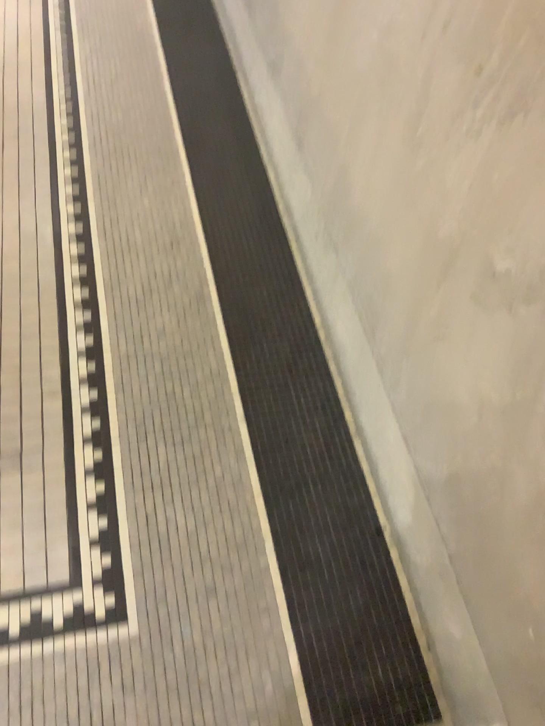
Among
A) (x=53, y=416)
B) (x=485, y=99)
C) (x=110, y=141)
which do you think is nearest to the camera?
(x=485, y=99)

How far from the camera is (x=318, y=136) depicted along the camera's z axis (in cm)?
156

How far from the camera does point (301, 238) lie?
5.92 ft

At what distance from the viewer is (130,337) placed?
5.18ft

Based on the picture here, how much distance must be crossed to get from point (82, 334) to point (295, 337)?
57 cm

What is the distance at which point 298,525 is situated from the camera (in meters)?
1.38

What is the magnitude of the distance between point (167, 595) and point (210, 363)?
1.93 feet

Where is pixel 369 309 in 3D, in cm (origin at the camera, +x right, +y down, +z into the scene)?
(22, -12, 138)

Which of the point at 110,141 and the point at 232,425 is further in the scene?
the point at 110,141

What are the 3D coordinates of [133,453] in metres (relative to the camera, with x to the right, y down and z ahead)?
(-0.33, 0.22, 1.40)

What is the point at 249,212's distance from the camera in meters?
1.92

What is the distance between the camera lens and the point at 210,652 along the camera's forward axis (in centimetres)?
120

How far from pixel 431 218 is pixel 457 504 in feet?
1.71

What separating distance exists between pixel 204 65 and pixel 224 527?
1815 mm

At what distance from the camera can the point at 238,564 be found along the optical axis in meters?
1.31

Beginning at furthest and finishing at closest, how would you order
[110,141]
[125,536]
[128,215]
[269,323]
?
[110,141], [128,215], [269,323], [125,536]

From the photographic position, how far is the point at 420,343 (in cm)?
116

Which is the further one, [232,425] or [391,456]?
[232,425]

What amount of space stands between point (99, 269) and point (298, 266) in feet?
1.91

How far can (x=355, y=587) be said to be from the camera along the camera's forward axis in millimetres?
1323

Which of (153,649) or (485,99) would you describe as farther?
(153,649)

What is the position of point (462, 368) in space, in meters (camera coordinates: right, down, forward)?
(0.32, 0.01, 1.03)

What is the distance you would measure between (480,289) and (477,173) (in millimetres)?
182
